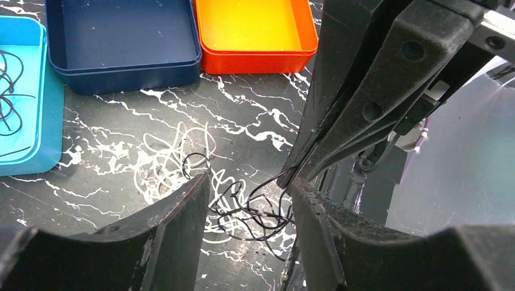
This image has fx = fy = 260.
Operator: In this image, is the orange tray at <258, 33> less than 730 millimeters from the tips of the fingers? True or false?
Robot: True
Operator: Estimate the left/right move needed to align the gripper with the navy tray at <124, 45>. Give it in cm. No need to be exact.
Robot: left 19
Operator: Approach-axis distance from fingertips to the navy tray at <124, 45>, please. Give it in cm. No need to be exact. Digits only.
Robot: 29
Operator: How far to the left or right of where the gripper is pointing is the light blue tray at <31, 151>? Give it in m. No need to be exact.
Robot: left 0.24
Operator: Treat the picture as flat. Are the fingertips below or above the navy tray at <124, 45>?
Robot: Below
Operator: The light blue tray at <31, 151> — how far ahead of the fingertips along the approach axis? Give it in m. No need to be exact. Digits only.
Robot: 0.09
